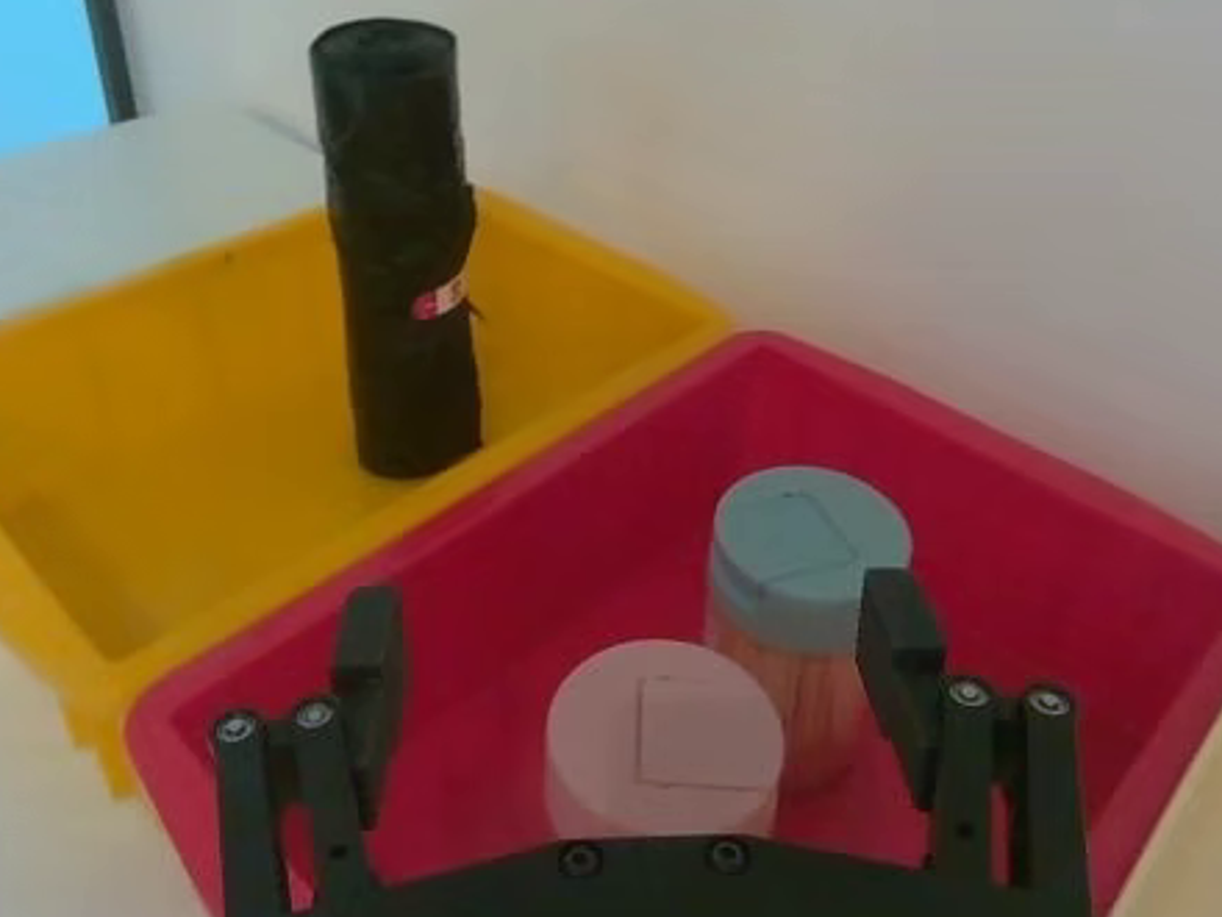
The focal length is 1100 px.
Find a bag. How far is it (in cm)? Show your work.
Location: (401, 254)
Opposite edges: (338, 256), (473, 239)
Span in pixels = √((473 - 338)² + (256 - 239)²) = 136 px
Physical span ≈ 4.4 cm
Depth = focal length × physical span / span in pixels = 1100 × 4.4 / 136 = 35.6 cm
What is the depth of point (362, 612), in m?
0.163
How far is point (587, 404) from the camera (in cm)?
34.1
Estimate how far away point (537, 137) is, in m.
0.487
